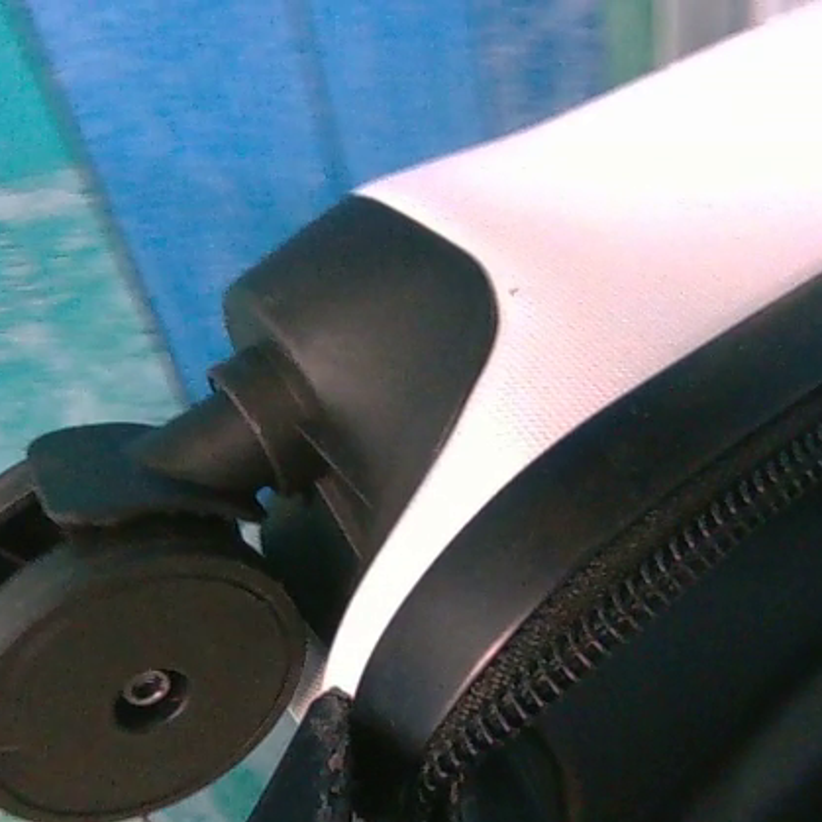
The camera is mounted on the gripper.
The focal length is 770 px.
how far the black caster wheel near column 132, row 662 from gripper fingers
5.2 centimetres, roughly.
